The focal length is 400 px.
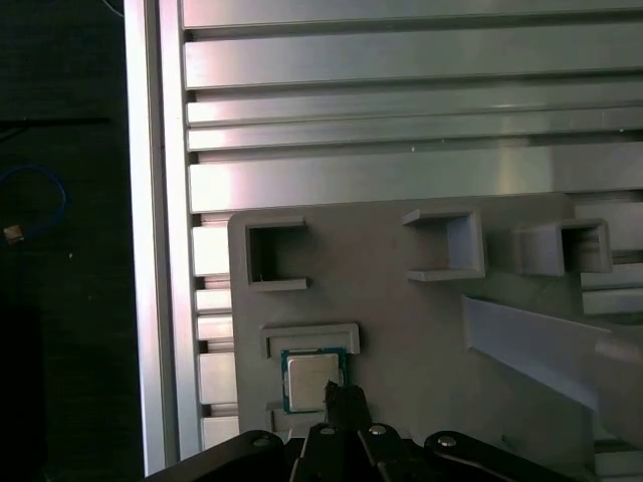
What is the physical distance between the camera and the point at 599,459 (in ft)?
0.822

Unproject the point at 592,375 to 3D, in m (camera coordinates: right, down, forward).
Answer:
(0.087, 0.041, 0.126)

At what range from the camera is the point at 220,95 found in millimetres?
257

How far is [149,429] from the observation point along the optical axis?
24.7cm

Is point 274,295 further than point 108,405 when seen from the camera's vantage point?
No

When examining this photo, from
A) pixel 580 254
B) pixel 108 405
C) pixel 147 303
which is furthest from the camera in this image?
pixel 108 405

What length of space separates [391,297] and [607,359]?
0.136 meters

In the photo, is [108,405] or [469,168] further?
[108,405]

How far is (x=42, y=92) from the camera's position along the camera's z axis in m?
1.113

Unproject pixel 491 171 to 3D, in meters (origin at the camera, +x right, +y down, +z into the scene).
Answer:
(0.110, -0.048, 0.255)

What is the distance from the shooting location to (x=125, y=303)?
1090mm

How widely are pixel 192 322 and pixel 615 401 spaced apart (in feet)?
0.705

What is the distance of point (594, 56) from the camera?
25.9 cm

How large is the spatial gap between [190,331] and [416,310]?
0.465 ft

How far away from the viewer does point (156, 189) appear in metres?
0.253

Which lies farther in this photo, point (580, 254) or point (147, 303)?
point (147, 303)

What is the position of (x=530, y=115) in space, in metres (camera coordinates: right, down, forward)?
(0.137, -0.085, 0.257)

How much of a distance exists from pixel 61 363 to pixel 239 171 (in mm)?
1122

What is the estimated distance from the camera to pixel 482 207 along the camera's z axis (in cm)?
25.1

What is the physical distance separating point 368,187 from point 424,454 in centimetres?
17.5

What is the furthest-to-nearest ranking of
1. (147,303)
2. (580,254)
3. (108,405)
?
(108,405) → (147,303) → (580,254)

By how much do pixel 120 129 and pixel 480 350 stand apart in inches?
45.97

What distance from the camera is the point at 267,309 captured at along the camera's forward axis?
0.244 m
